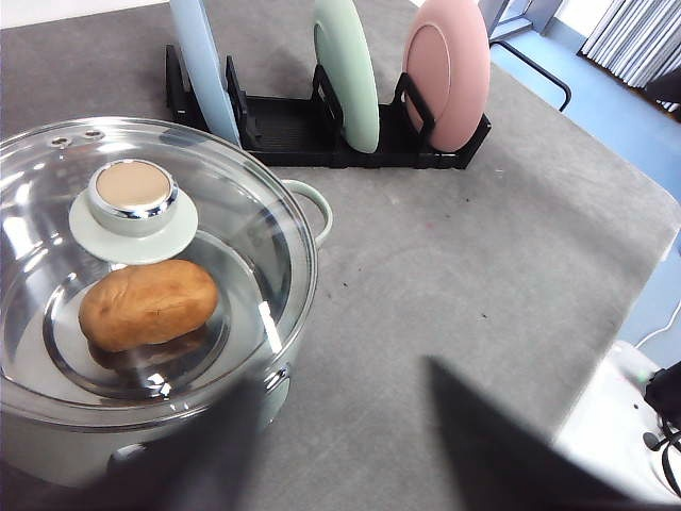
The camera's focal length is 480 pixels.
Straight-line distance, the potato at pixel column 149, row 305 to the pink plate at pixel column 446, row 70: 426 mm.
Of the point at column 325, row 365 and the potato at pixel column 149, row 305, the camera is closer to the potato at pixel column 149, row 305.
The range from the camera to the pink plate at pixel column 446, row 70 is 571 mm.
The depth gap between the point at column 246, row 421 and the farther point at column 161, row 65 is 553 mm.
